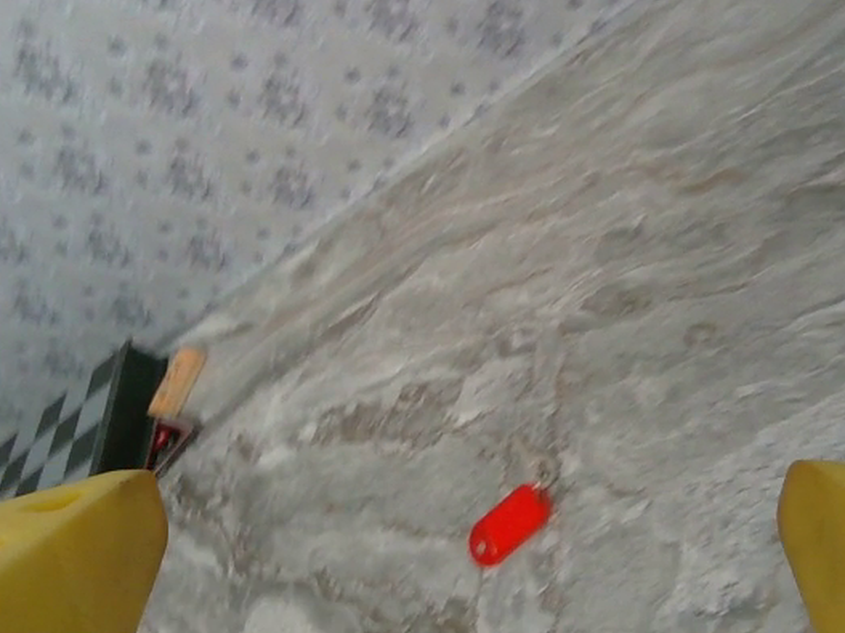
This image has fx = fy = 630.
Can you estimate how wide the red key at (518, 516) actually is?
About 0.8 in, judging by the image.

